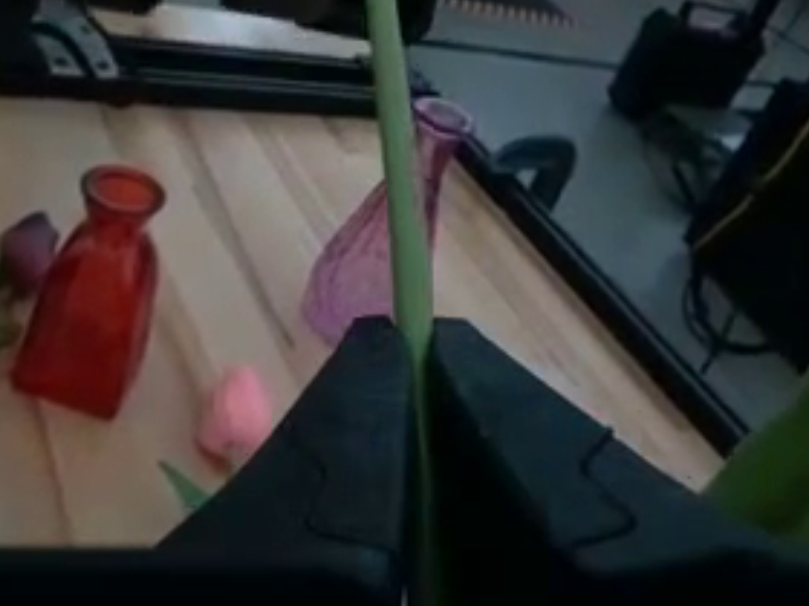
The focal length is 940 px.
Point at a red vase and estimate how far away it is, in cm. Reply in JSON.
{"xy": [91, 321], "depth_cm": 41.5}
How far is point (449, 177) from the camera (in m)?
0.75
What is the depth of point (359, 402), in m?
0.08
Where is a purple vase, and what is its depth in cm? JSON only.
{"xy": [353, 272], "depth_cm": 52.2}
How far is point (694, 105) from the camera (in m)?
3.33
